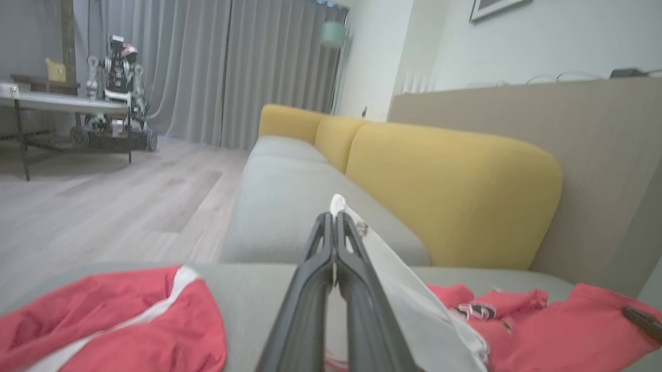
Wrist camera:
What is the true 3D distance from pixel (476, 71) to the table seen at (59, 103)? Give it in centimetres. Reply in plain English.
Looks like 238cm.
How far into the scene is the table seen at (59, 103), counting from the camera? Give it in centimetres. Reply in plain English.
The camera is 140cm from the table seen at (59, 103).
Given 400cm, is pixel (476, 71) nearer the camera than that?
yep
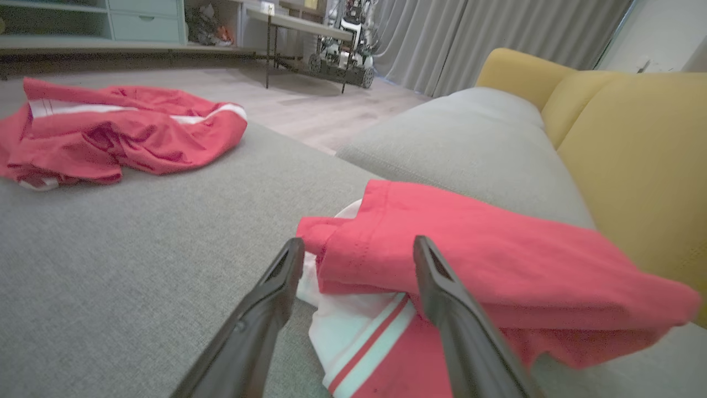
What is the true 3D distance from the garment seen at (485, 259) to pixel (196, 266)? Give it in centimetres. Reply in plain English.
Looks like 18cm.
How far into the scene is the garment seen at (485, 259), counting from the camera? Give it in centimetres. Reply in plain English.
The camera is 13cm from the garment seen at (485, 259).
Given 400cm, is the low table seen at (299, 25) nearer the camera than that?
yep
